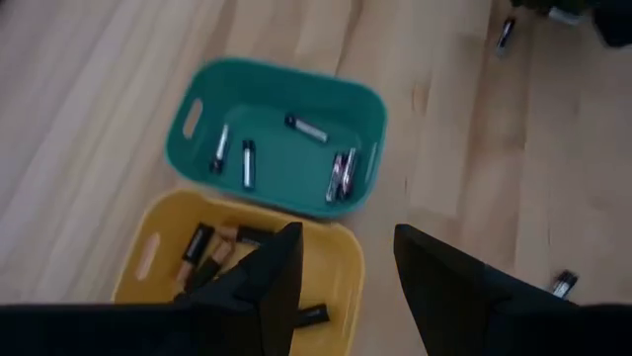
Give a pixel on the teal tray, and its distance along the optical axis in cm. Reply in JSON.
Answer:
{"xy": [286, 138], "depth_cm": 29.2}

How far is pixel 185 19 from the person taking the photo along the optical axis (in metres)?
0.34

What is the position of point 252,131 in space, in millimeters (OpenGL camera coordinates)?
(-61, 46, -295)

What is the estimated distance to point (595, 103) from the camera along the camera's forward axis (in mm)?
294

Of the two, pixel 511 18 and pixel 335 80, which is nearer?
pixel 335 80

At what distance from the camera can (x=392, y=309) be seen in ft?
0.82

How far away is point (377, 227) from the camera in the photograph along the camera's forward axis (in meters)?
0.27

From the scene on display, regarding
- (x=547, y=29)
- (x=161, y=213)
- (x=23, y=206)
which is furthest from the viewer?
(x=547, y=29)

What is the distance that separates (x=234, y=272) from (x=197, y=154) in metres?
0.22

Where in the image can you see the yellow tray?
(232, 262)

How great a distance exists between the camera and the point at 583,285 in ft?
0.82

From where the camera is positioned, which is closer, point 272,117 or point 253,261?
point 253,261

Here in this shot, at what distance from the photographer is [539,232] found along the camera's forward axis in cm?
26.2

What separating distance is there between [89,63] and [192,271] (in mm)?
247

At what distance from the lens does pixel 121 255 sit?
0.27 m

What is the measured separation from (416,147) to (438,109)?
1.79 inches

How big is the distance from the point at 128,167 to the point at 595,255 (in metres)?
0.41

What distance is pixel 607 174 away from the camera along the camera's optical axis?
27.4 cm

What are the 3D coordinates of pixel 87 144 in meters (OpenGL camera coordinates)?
(-0.218, 0.034, -0.299)
